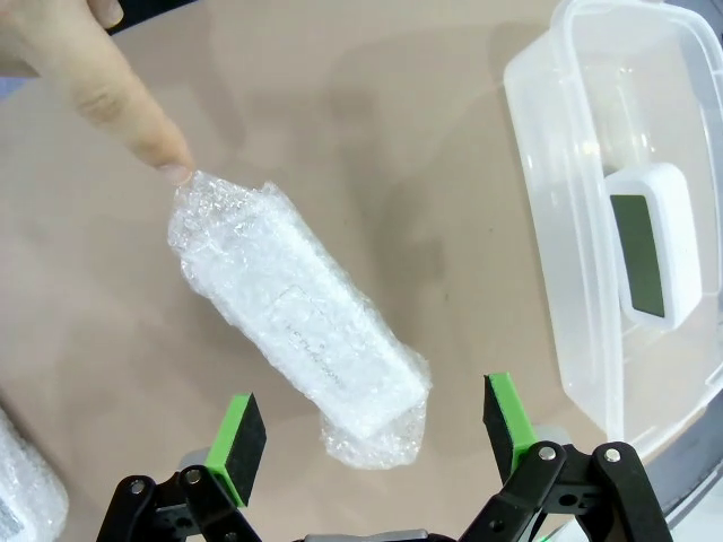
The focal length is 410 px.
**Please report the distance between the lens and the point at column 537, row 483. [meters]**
Looks like 0.085 meters.

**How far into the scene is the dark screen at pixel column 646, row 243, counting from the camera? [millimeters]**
The depth is 268 millimeters.

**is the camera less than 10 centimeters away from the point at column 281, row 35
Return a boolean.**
False

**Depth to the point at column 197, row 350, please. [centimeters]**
Roughly 25.8 centimeters from the viewpoint.

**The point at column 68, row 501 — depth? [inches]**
The depth is 9.8 inches.

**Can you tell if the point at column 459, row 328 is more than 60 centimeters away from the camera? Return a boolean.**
False

